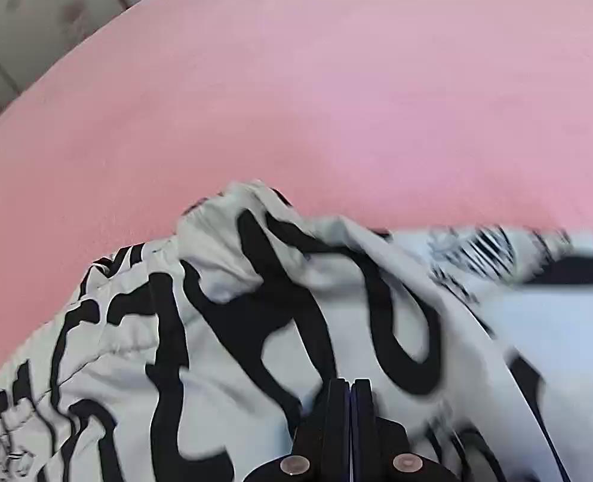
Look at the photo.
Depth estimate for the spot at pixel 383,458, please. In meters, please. 0.071 m.
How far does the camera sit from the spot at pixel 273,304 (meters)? 0.145 m.
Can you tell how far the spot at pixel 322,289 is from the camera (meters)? 0.141 m.
